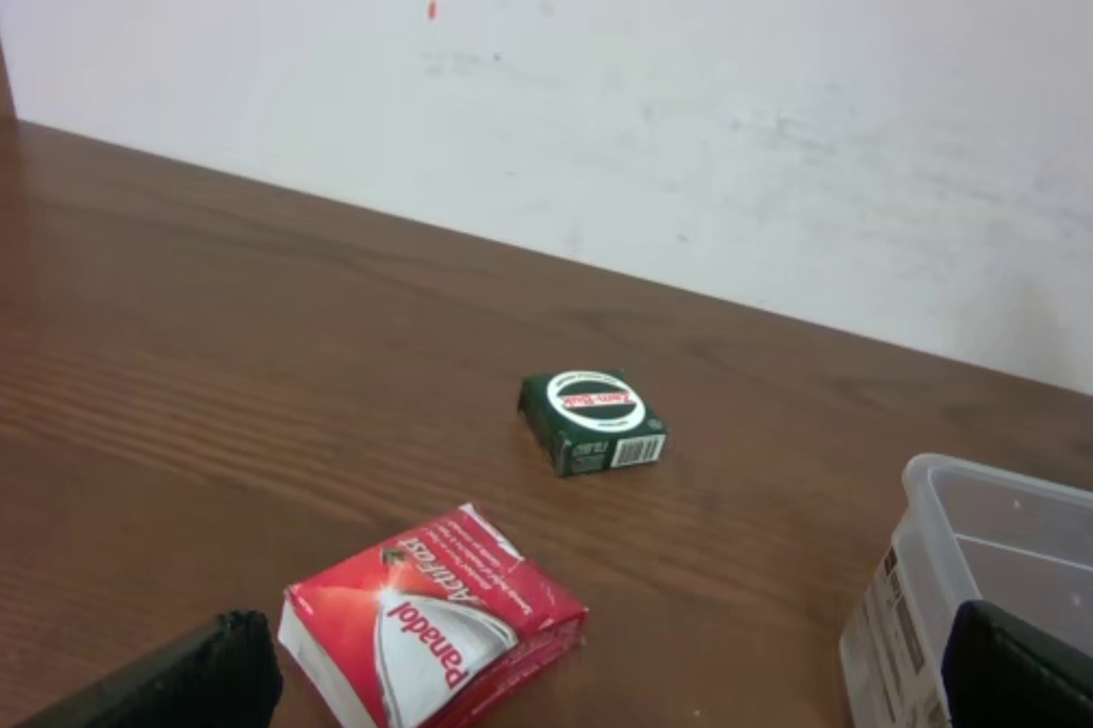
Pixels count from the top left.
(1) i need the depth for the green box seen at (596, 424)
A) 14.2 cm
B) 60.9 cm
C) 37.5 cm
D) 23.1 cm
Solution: C)
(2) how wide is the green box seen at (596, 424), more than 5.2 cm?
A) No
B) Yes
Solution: B)
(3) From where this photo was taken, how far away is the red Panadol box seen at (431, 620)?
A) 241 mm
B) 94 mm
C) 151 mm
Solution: A)
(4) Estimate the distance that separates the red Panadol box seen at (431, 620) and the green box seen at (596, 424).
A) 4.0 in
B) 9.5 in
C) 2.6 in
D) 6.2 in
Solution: D)
